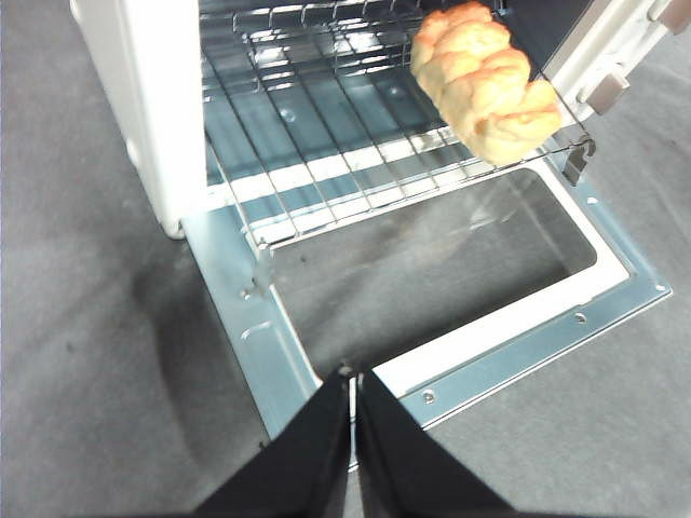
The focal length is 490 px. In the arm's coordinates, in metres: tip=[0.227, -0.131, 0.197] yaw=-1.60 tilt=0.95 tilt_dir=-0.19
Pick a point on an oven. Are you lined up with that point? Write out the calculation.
Oven: at (353, 237)
Spot straight below the gripper: (289, 487)
Error right in the image ≈ 0.035 m
Error up in the image ≈ 0.165 m
Image right, in the arm's axes = (cos(yaw), sin(yaw)) = (cos(-1.60), sin(-1.60)) = (-0.029, -1.000)
Image up, in the arm's axes = (-sin(yaw), cos(yaw)) = (1.000, -0.029)
Move = error right × image right + error up × image up = 0.035 × (-0.029, -1.000) + 0.165 × (1.000, -0.029) = (0.164, -0.040) m
Target = tip + move = (0.227, -0.131) + (0.164, -0.040) = (0.391, -0.171) m
Length of the move = √(0.164² + (-0.040)²) = 0.169 m
Lined up (within 0.02 m)? 0.169 ≥ 0.02, so no
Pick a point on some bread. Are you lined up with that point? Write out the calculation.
Bread: at (502, 113)
Spot straight below the gripper: (289, 487)
Error right in the image ≈ 0.101 m
Error up in the image ≈ 0.184 m
Image right, in the arm's axes = (cos(yaw), sin(yaw)) = (cos(-1.60), sin(-1.60)) = (-0.029, -1.000)
Image up, in the arm's axes = (-sin(yaw), cos(yaw)) = (1.000, -0.029)
Move = error right × image right + error up × image up = 0.101 × (-0.029, -1.000) + 0.184 × (1.000, -0.029) = (0.181, -0.106) m
Target = tip + move = (0.227, -0.131) + (0.181, -0.106) = (0.408, -0.237) m
Length of the move = √(0.181² + (-0.106)²) = 0.210 m
Lined up (within 0.02 m)? 0.210 ≥ 0.02, so no
